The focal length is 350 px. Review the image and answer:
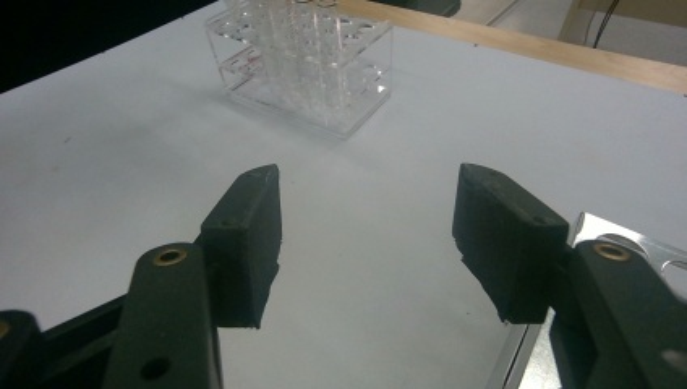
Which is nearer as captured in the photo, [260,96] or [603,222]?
[603,222]

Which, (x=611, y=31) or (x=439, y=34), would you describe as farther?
(x=611, y=31)

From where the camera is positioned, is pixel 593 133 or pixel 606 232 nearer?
pixel 606 232

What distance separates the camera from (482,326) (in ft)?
0.647

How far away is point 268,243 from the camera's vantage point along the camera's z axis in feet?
0.289

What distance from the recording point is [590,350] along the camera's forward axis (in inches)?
2.47

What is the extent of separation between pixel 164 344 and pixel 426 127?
29.6 cm

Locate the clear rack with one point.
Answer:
[313,55]

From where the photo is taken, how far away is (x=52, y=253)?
24.7 centimetres

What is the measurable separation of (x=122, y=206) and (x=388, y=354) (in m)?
0.226

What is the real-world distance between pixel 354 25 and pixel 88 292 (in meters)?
0.282

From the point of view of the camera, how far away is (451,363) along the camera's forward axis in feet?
0.606

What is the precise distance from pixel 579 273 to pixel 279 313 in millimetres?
173

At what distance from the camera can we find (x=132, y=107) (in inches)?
14.39

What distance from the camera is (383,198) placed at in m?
0.263

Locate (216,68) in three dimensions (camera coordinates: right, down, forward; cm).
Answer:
(-14.9, -14.8, 41.3)

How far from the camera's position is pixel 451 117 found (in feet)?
1.061

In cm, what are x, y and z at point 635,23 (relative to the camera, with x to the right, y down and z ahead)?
(102.8, -60.0, 122.9)
